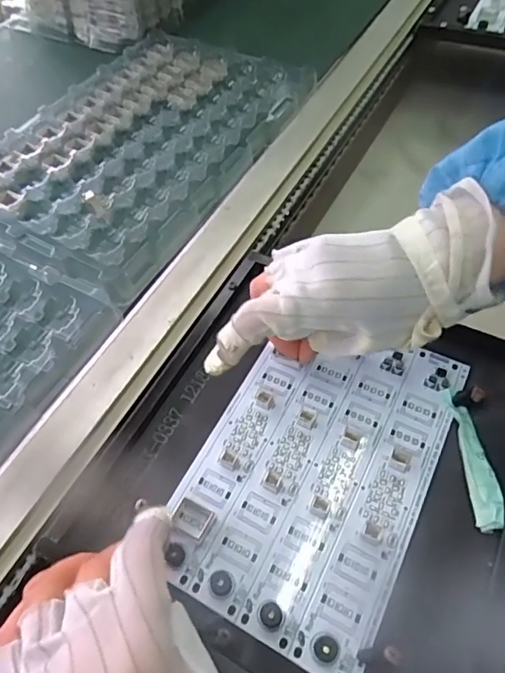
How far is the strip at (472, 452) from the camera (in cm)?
29.7
